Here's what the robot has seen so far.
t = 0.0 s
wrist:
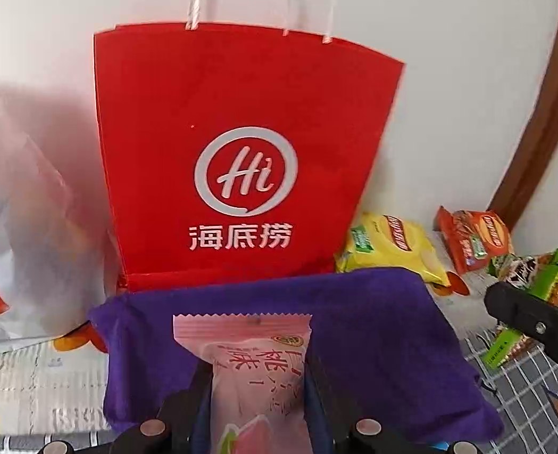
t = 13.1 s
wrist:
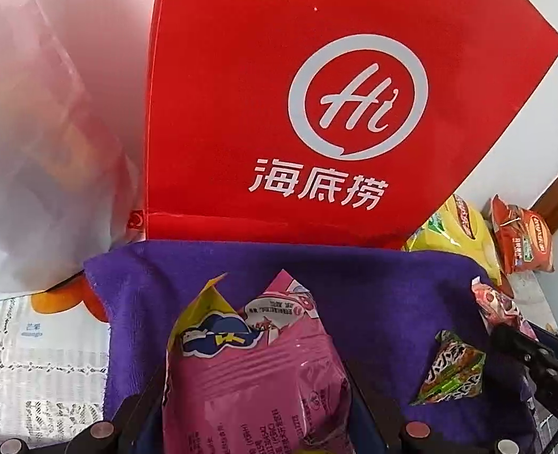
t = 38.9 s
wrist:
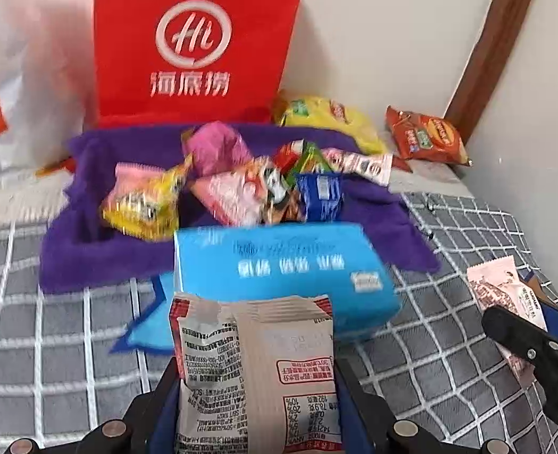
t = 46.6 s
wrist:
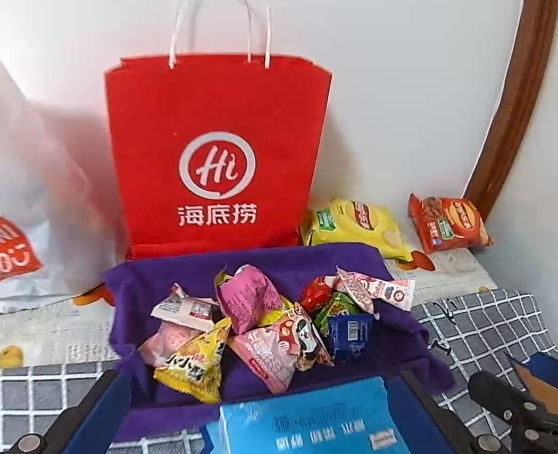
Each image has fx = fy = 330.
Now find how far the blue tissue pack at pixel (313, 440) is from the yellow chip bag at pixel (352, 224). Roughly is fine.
Straight line: 0.35 meters.
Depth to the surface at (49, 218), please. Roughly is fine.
About 0.28 meters.
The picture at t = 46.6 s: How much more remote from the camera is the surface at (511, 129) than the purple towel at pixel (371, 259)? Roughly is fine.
0.09 meters.
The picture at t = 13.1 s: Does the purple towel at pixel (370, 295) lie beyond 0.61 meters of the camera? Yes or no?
No
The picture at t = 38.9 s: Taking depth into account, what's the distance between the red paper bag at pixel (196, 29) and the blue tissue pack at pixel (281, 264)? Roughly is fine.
Somewhere around 0.29 meters.
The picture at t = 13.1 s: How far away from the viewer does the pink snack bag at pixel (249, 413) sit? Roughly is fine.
Looks like 0.08 meters.
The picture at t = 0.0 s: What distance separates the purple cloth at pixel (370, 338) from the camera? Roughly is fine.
It's about 0.33 meters away.
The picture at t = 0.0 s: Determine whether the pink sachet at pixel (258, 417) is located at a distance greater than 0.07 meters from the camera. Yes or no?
Yes
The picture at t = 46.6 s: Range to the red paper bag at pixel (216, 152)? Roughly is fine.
Somewhere near 0.35 meters.
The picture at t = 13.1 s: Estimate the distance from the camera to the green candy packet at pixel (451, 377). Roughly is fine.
0.21 meters.
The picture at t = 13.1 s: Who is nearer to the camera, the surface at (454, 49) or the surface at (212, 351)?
Pretty sure it's the surface at (212, 351).
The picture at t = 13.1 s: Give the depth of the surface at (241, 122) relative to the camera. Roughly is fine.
Looks like 0.17 meters.
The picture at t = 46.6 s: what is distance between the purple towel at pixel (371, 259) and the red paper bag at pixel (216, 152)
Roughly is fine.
About 0.26 meters, straight-line.
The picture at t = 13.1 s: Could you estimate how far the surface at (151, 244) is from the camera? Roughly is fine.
That's 0.20 meters.
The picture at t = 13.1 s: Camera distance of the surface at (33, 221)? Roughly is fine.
Somewhere near 0.14 meters.
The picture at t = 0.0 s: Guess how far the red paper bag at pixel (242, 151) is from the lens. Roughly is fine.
Estimated at 0.25 meters.
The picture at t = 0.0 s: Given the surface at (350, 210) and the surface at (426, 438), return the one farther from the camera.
The surface at (350, 210) is farther.
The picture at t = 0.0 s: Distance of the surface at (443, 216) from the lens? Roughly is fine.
Somewhere near 0.53 meters.
